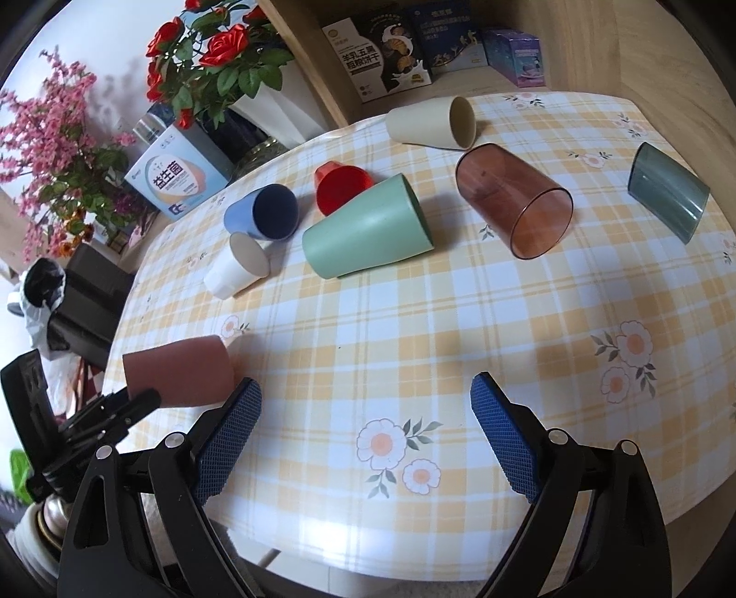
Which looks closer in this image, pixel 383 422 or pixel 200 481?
pixel 200 481

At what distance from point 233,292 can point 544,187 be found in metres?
0.329

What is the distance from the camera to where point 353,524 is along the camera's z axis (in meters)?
0.164

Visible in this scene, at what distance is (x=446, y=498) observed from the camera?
0.499 feet

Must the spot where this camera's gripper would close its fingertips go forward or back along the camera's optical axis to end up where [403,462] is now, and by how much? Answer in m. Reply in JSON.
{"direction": "forward", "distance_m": 0.047}

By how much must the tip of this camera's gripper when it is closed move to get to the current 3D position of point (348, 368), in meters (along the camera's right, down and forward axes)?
(-0.012, 0.014, 0.098)

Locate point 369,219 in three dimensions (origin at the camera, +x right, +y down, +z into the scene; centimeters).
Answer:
(0.5, -6.7, 21.3)

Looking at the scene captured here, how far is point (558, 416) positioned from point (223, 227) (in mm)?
528

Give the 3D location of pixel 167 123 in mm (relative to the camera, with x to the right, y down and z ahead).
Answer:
(-528, -495, 509)

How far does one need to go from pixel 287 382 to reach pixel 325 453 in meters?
0.075

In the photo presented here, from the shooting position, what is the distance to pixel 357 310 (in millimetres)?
250

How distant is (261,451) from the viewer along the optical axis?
222 mm

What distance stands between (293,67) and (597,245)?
481mm

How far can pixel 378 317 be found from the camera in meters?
0.238

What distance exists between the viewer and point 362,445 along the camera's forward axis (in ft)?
0.634

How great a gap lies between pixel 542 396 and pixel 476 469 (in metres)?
0.066

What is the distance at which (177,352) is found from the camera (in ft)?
0.707

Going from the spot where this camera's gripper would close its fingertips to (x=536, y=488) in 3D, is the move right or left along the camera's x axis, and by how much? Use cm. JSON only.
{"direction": "right", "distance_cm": 4.7}

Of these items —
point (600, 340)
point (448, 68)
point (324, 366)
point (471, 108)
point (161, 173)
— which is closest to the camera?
point (600, 340)

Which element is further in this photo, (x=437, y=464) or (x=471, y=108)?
(x=471, y=108)

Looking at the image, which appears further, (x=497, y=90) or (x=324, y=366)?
(x=497, y=90)

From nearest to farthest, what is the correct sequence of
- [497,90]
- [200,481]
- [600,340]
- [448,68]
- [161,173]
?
1. [200,481]
2. [600,340]
3. [497,90]
4. [448,68]
5. [161,173]

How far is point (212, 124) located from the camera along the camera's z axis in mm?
557

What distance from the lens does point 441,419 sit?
181 mm

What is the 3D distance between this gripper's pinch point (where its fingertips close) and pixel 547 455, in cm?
8.6

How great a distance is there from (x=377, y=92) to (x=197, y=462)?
695mm

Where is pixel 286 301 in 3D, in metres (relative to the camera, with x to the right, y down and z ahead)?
(-0.080, -0.004, 0.291)
